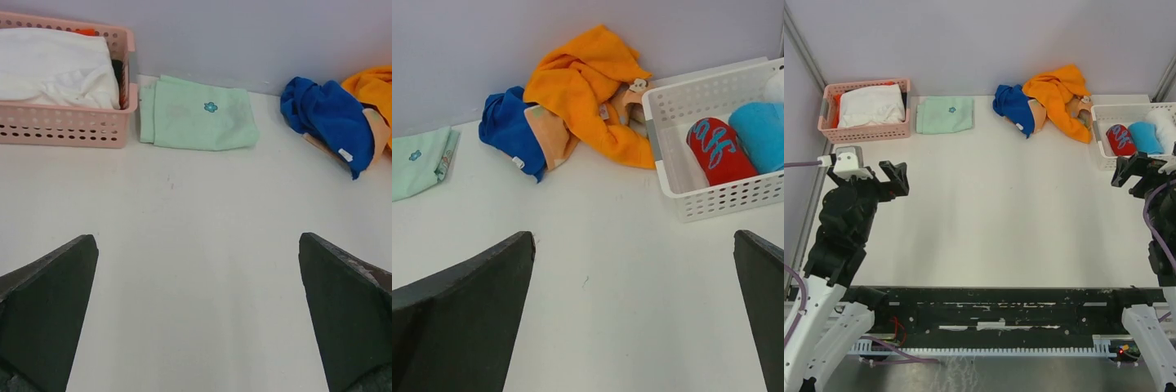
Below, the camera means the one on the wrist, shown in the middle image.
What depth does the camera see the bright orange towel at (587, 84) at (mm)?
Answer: 607 millimeters.
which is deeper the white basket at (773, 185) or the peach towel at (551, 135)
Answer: The peach towel.
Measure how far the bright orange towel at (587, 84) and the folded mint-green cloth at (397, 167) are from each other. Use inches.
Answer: 15.8 inches.
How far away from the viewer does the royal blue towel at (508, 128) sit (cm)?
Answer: 63.5 centimeters.
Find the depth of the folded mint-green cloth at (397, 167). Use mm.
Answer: 729 millimeters.
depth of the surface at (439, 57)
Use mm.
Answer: 662 millimeters.
